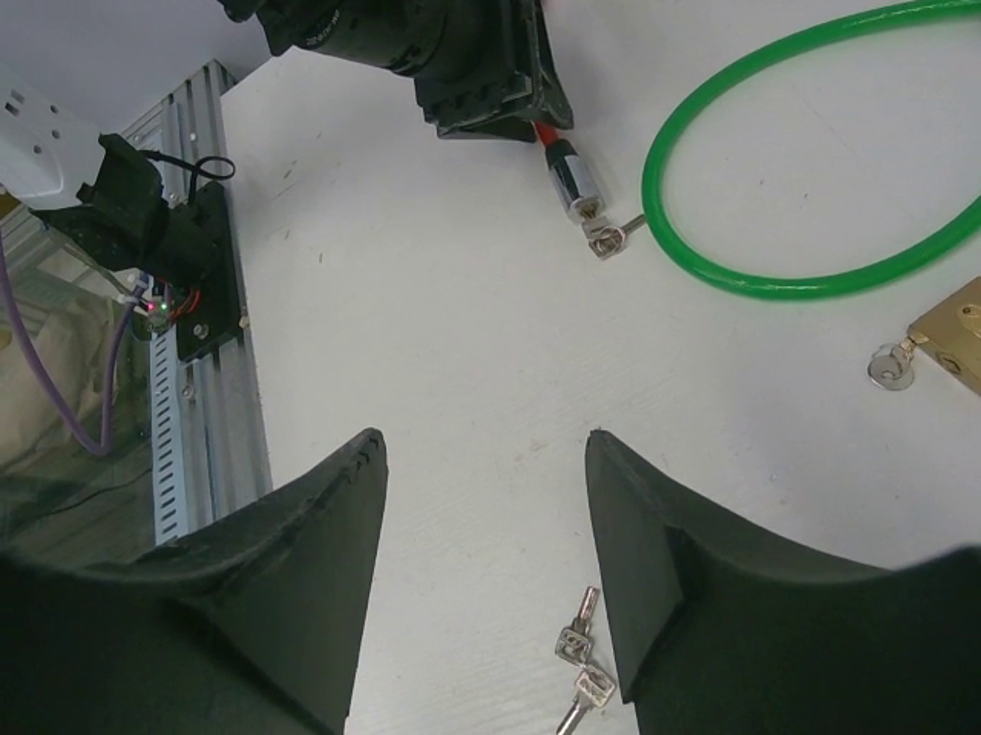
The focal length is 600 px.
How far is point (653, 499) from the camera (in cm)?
9.7
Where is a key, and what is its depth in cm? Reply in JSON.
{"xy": [574, 646], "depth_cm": 31.8}
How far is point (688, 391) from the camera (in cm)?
34.1
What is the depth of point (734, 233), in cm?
36.1
